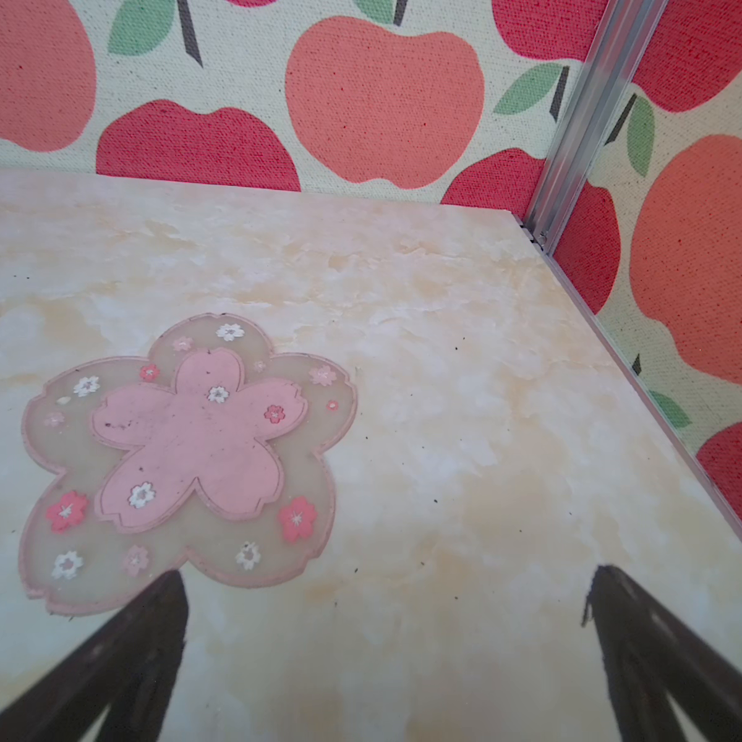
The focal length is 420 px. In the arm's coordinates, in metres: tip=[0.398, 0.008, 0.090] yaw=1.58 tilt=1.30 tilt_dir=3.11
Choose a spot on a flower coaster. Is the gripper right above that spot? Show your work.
Flower coaster: pixel (182, 441)
Where the gripper would land: (348, 680)
Gap right in the picture ≈ -0.085 m
Gap up in the picture ≈ 0.086 m
Picture right, in the arm's axes = (cos(yaw), sin(yaw)) = (cos(1.58), sin(1.58)) = (-0.009, 1.000)
Picture up, in the arm's axes = (-sin(yaw), cos(yaw)) = (-1.000, -0.009)
Move = gap right · picture right + gap up · picture up = -0.085 · (-0.009, 1.000) + 0.086 · (-1.000, -0.009) = (-0.085, -0.086) m
Goal = tip + move = (0.398, 0.008) + (-0.085, -0.086) = (0.313, -0.078) m
Distance to move = √((-0.085)² + (-0.086)²) = 0.121 m
Lined up (within 0.02 m)? 0.121 ≥ 0.02, so no
